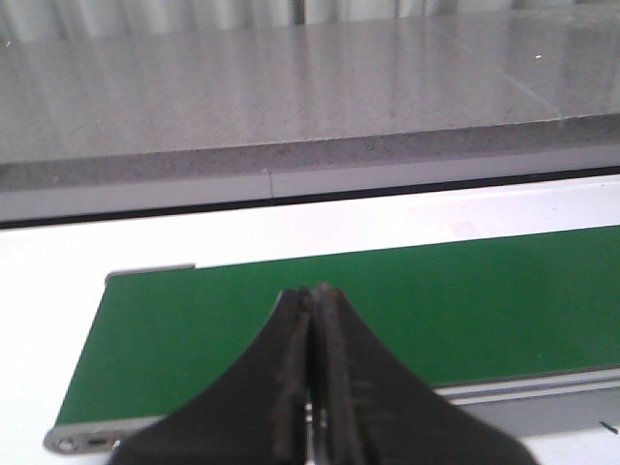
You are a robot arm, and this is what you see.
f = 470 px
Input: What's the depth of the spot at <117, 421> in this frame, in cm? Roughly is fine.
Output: 31 cm
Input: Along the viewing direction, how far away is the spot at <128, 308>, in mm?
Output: 391 mm
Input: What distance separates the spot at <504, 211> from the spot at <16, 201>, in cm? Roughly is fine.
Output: 61 cm
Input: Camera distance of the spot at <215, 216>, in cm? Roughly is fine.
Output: 62 cm
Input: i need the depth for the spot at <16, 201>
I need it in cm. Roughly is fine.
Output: 60 cm
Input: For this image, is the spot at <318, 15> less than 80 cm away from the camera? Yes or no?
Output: no
